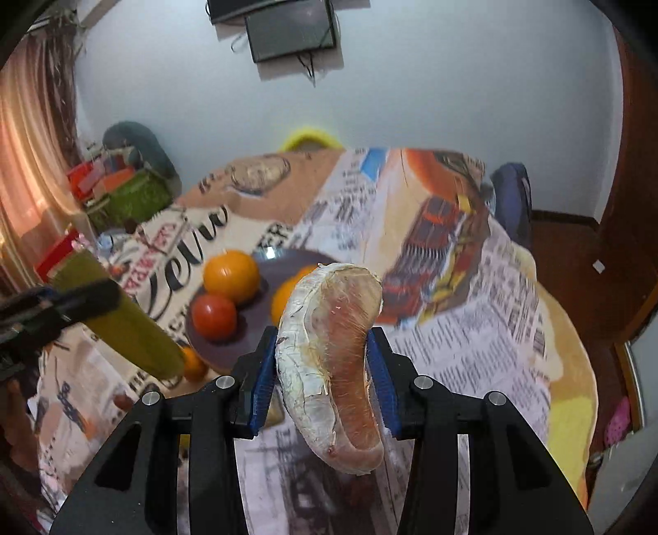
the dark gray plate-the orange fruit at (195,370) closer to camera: The orange fruit
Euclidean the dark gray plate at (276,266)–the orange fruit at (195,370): 0.166 m
